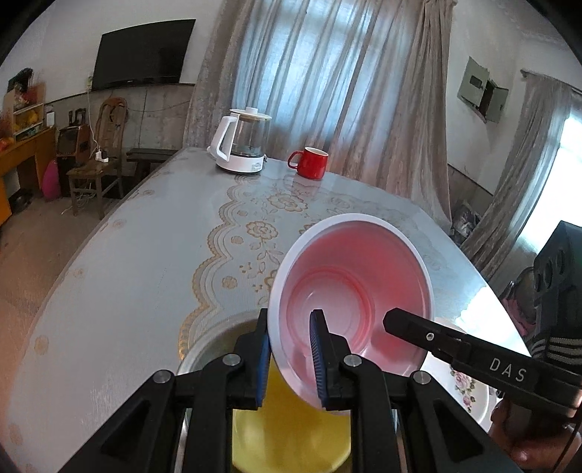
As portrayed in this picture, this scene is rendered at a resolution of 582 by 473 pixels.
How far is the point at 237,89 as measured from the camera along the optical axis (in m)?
1.49

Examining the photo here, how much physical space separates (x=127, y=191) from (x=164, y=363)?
2.22 meters

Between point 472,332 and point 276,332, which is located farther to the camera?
point 472,332

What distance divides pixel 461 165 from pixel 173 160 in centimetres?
281.7

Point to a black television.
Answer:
[143, 54]

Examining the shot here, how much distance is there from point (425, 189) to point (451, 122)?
0.95 m

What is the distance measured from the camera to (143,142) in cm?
165.0

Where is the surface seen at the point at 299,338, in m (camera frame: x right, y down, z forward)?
(0.006, 0.068, 0.143)

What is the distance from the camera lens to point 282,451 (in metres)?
0.13

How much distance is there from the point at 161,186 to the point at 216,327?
406 mm

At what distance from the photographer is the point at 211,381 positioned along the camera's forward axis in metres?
0.06

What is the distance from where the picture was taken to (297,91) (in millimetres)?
1516

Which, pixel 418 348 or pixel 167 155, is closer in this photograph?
pixel 418 348

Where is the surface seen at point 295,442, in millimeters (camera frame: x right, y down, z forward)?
(4, 173, 136)

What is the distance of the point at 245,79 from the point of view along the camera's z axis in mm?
1445

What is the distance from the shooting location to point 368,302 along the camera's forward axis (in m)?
0.17

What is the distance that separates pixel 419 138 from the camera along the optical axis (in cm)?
156.6

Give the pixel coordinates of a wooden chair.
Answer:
(100, 166)

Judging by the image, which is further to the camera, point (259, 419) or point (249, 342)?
point (259, 419)
